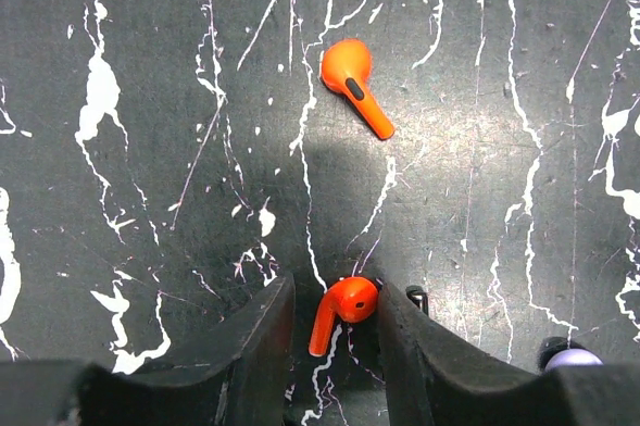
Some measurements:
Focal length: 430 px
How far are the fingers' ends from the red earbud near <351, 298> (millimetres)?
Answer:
11
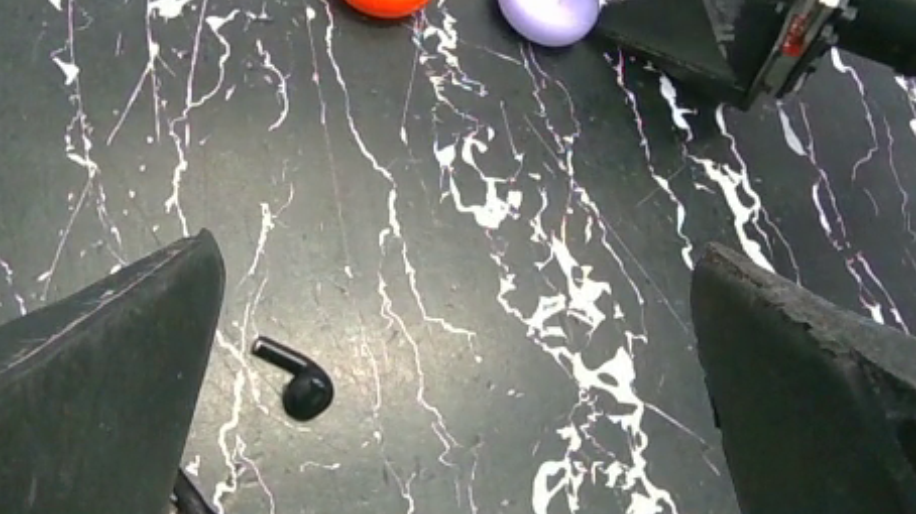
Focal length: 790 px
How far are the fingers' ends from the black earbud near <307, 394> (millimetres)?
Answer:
140
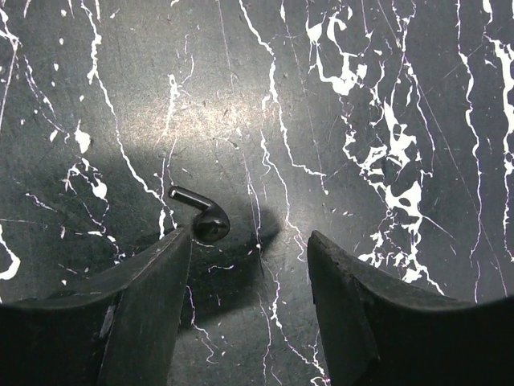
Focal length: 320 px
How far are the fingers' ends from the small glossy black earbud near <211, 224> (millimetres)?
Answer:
18
